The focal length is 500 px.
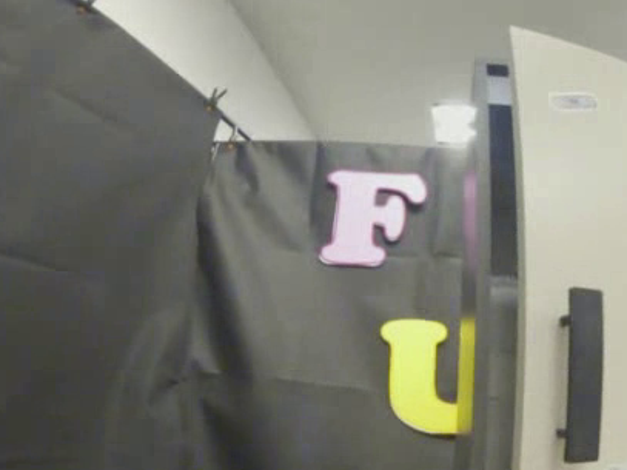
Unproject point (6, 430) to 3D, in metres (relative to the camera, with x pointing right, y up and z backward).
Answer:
(-0.520, -0.315, -0.635)

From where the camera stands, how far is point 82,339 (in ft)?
2.829

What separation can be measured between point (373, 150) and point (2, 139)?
96.6 centimetres

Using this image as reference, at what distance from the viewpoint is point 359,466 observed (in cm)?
103.0

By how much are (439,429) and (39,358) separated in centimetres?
90.0

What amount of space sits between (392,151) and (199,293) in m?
0.682

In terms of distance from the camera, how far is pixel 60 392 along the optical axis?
778mm

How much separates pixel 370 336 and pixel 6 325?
2.679ft

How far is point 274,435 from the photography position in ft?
3.456

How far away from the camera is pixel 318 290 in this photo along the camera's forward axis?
1199 mm

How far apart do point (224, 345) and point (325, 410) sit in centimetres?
30.2

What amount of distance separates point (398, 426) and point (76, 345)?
0.749 metres

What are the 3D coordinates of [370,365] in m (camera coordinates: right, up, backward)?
(0.135, -0.357, -1.140)

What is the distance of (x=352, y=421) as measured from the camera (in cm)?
106.4

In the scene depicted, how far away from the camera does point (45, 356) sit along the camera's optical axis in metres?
0.762

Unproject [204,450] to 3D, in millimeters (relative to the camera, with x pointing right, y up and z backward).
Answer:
(-278, -559, -1043)

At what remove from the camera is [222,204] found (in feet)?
4.320

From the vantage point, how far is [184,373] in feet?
3.691
